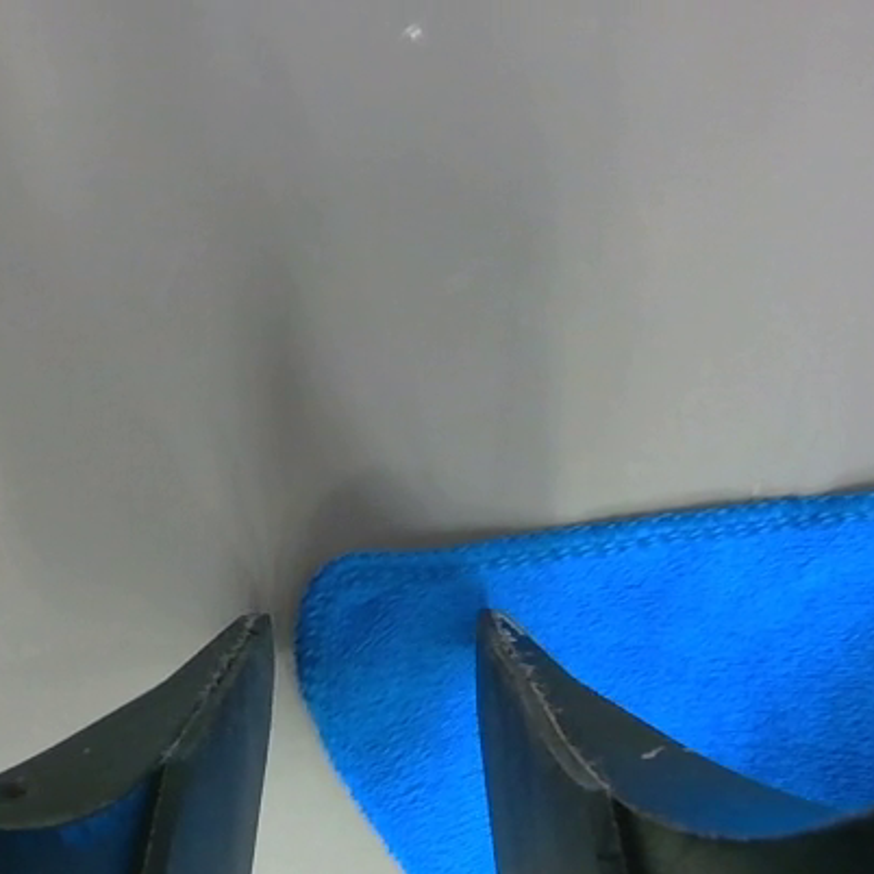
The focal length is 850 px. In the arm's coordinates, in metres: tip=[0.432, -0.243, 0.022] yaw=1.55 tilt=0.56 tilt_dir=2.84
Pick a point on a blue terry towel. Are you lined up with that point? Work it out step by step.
Blue terry towel: at (840, 646)
Where the gripper would land: (368, 626)
Gap right in the picture ≈ 0.093 m
Gap up in the picture ≈ -0.011 m
Picture right, in the arm's axes = (cos(yaw), sin(yaw)) = (cos(1.55), sin(1.55)) = (0.021, 1.000)
Picture up, in the arm's axes = (-sin(yaw), cos(yaw)) = (-1.000, 0.021)
Move = gap right × picture right + gap up × picture up = 0.093 × (0.021, 1.000) + (-0.011) × (-1.000, 0.021) = (0.013, 0.093) m
New position = tip + move = (0.432, -0.243) + (0.013, 0.093) = (0.445, -0.150) m
Length of the move = √(0.013² + 0.093²) = 0.094 m
Lined up (within 0.02 m)? 0.094 ≥ 0.02, so no
